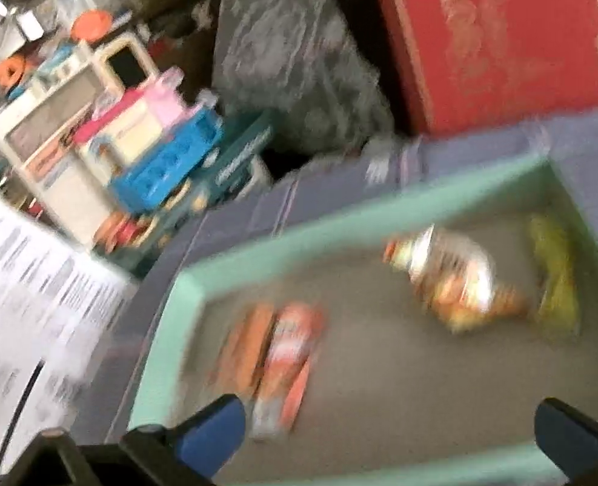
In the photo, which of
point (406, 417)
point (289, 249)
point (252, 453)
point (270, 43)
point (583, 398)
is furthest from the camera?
point (270, 43)

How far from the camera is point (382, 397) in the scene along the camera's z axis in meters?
0.303

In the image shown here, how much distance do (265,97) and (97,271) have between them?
0.630 meters

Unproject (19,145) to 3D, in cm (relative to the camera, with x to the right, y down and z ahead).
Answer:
(-59.6, -21.3, 79.6)

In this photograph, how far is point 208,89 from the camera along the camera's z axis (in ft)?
4.065

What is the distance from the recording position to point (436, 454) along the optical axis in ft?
0.821

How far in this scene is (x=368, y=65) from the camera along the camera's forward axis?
0.886m

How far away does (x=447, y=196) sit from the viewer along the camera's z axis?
0.366m

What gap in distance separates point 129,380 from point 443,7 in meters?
0.610

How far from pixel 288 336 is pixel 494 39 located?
0.459 meters

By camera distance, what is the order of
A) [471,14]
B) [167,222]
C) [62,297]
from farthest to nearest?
[167,222] > [62,297] > [471,14]

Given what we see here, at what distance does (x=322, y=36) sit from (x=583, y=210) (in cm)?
80.3

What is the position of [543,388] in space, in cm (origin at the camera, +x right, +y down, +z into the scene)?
(15.4, 9.2, 24.5)

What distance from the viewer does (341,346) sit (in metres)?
0.356

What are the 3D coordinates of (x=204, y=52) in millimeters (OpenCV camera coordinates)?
(-301, -567, 1247)

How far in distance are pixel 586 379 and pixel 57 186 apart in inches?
39.82

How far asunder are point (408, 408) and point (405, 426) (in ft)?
0.048

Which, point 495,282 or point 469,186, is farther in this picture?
point 469,186

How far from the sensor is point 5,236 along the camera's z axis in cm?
66.0

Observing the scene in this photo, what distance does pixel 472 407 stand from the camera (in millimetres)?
261

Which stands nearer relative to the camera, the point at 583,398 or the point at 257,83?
the point at 583,398

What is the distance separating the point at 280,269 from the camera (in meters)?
0.441

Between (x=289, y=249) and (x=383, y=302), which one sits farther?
(x=289, y=249)
